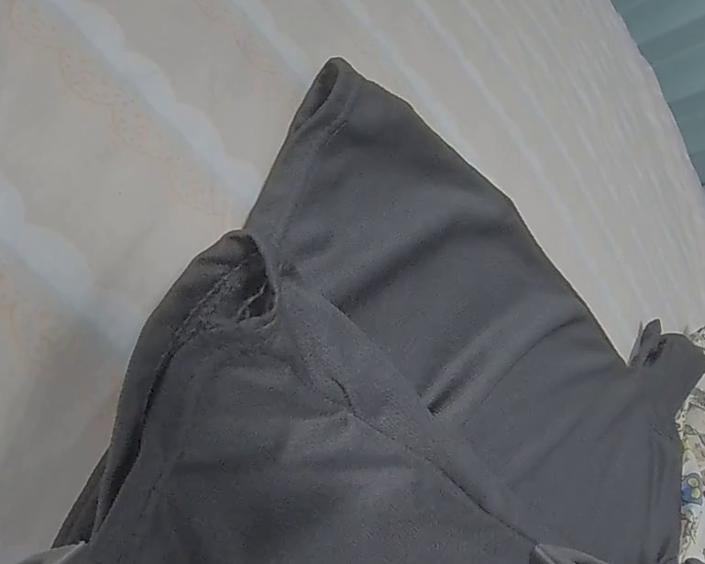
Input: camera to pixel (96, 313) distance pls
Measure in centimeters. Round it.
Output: 14 centimeters from the camera.
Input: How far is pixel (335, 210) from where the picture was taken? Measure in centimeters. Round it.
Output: About 21 centimeters.
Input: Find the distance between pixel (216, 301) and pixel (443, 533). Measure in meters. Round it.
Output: Roughly 0.15 meters in a straight line.
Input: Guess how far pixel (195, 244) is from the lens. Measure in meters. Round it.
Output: Looks like 0.16 meters.
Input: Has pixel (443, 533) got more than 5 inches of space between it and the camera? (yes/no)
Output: Yes.
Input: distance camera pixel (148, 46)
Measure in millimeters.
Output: About 171 millimeters from the camera.
